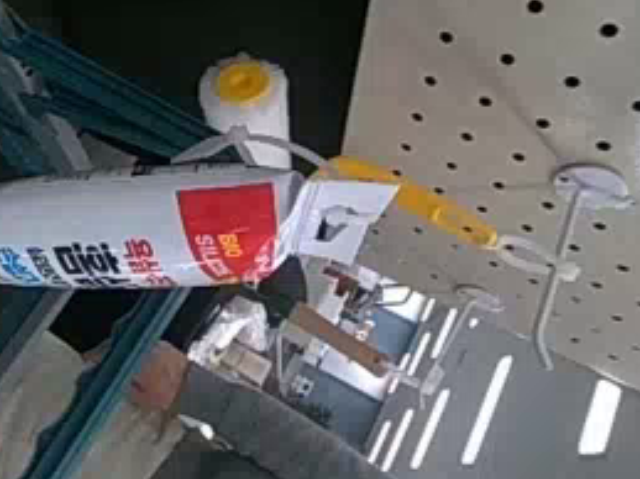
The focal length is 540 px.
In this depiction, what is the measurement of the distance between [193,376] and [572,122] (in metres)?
0.571

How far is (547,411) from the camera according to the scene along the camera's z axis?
3747 mm

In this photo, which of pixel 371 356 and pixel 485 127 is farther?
pixel 371 356

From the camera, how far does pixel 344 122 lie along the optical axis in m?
0.369

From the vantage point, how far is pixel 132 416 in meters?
0.663

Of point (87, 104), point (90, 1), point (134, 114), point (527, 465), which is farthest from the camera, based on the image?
point (527, 465)

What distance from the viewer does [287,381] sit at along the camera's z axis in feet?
19.772

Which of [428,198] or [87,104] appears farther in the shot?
[428,198]

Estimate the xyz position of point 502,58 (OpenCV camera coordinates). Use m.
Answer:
(0.082, -0.083, 0.257)

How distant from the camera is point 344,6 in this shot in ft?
0.933

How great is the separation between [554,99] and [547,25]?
1.60 inches

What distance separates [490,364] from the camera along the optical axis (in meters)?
4.212

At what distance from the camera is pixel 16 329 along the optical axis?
0.303m

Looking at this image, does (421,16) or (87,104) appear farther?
(421,16)

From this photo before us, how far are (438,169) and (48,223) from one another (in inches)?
10.76

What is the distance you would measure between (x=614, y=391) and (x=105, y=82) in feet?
13.050

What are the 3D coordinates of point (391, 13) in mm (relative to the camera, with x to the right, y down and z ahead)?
(33, -107, 259)

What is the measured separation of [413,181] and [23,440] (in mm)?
540

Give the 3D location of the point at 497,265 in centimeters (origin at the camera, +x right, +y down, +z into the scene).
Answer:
(12.6, 1.9, 40.3)

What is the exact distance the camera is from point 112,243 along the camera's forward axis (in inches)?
3.93

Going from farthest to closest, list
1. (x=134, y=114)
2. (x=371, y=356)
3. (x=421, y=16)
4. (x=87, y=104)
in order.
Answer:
(x=371, y=356), (x=421, y=16), (x=87, y=104), (x=134, y=114)

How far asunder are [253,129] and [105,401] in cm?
15.1

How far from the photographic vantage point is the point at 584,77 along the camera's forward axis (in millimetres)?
246
